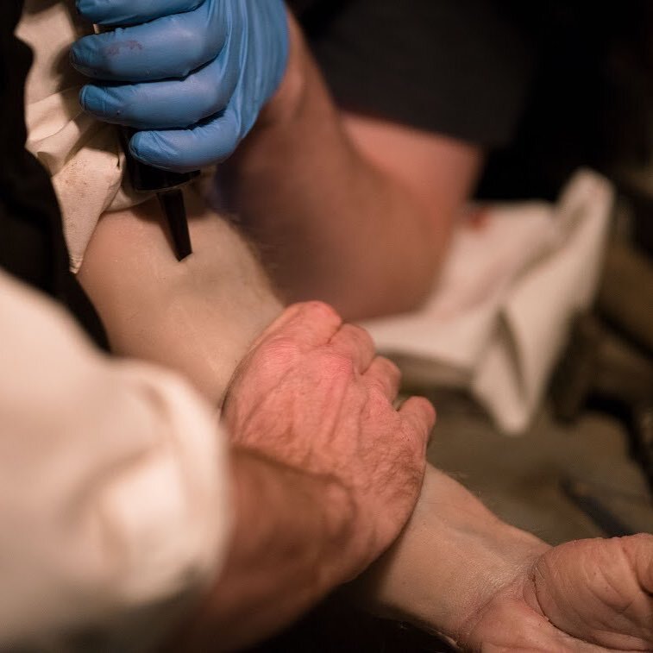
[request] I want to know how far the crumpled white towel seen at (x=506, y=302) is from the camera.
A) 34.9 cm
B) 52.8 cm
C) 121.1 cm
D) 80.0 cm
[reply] D)
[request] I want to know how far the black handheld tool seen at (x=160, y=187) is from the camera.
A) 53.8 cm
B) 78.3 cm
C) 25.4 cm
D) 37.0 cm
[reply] A)
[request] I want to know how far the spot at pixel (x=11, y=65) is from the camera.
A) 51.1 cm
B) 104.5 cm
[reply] A)
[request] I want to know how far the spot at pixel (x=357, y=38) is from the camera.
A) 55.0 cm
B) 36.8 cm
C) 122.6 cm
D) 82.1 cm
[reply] D)
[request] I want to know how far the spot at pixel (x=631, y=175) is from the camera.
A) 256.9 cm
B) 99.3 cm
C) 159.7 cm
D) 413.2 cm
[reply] B)
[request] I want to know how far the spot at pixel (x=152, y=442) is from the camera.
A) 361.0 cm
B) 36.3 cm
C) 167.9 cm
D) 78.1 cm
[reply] B)
